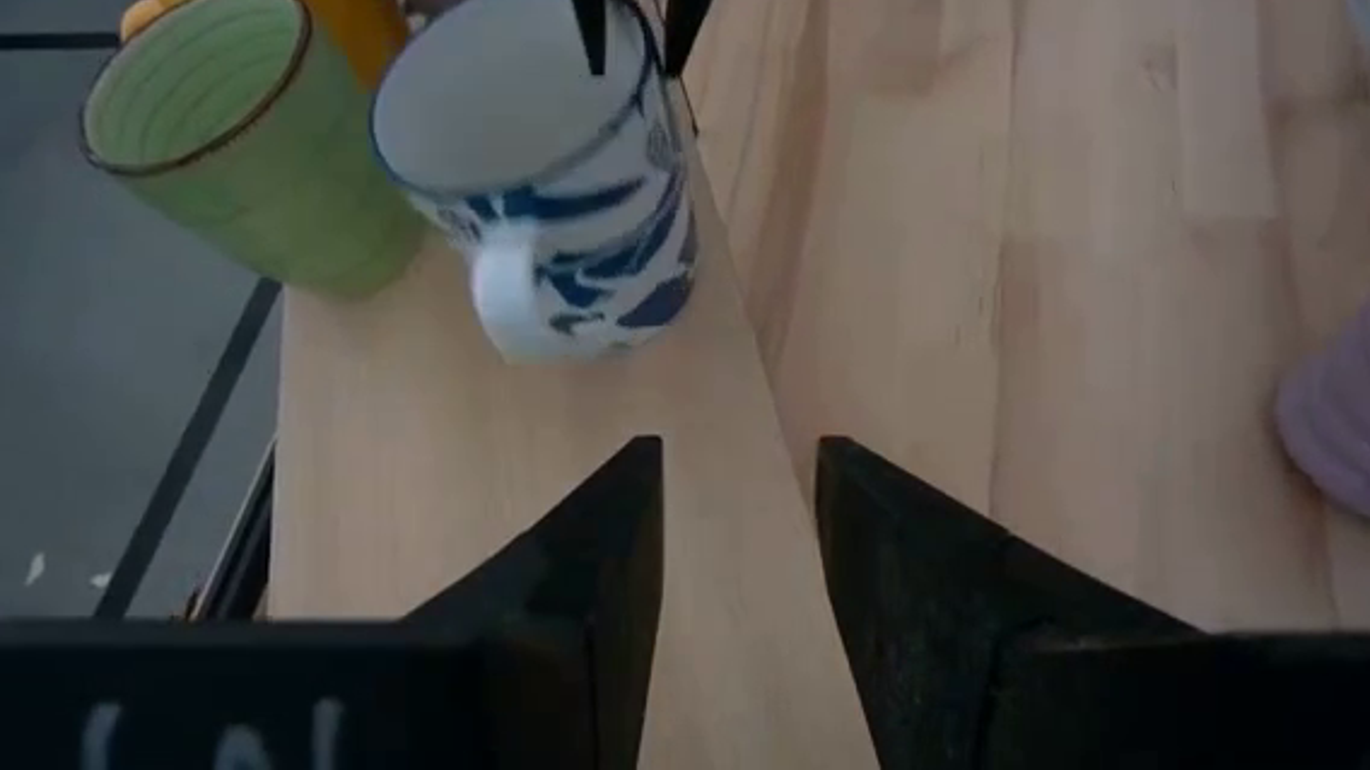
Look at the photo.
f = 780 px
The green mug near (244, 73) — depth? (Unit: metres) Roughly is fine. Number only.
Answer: 0.30
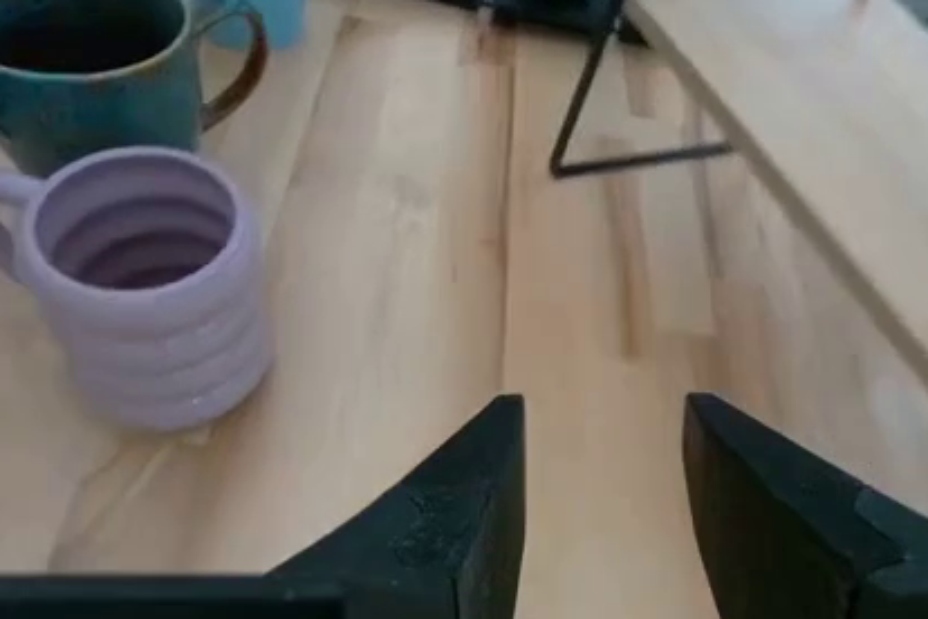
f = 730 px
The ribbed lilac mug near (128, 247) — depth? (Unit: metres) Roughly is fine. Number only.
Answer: 0.33
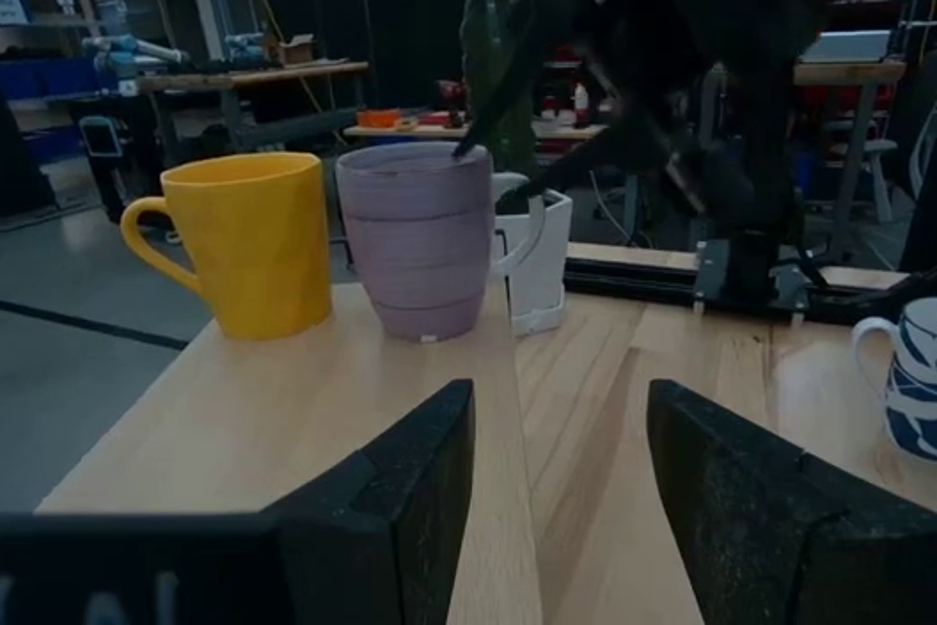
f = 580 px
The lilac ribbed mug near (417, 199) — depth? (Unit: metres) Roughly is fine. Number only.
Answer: 0.29
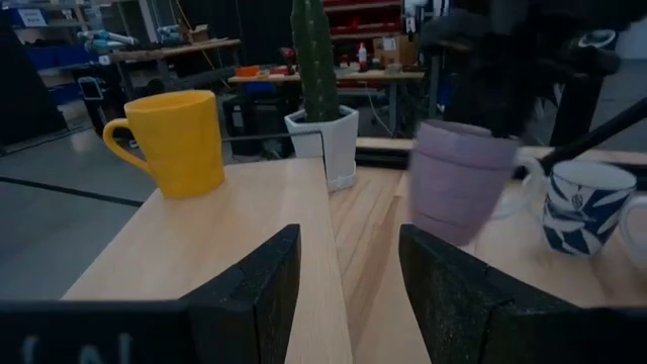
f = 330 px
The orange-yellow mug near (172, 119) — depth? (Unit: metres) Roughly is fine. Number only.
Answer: 0.30
